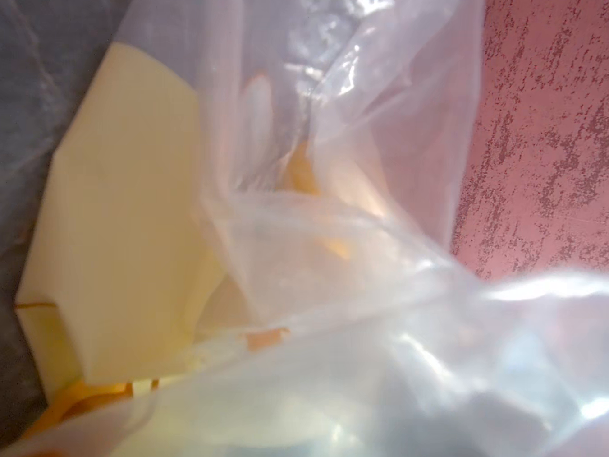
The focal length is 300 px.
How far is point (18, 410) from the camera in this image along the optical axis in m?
0.063

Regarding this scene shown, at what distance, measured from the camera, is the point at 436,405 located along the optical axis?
182mm

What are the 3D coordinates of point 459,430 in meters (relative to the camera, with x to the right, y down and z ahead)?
(0.082, 0.103, 0.189)

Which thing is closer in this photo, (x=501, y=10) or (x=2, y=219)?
(x=2, y=219)

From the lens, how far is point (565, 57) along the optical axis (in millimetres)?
440

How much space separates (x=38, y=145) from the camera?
0.052m

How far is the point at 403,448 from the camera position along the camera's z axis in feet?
0.300

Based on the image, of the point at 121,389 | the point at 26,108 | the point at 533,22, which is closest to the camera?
the point at 26,108

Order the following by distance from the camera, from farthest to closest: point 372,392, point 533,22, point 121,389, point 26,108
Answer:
1. point 533,22
2. point 372,392
3. point 121,389
4. point 26,108

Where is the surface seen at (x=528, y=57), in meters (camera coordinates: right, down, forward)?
(0.291, -0.215, 0.449)

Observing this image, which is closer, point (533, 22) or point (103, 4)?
point (103, 4)

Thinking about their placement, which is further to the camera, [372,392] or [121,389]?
[372,392]

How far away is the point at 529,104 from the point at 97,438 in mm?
564

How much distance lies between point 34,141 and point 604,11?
59.7 cm

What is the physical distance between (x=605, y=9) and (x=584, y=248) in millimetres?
279

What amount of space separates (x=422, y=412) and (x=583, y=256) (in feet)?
1.742

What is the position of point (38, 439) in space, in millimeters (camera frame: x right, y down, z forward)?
(-59, 44, 61)

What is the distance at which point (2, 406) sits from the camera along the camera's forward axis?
0.195 feet

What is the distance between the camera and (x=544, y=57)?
44.5 centimetres

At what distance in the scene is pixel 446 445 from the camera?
7.3 centimetres

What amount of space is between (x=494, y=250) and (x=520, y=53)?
0.843 feet

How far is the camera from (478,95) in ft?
1.551

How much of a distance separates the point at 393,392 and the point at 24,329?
95 millimetres
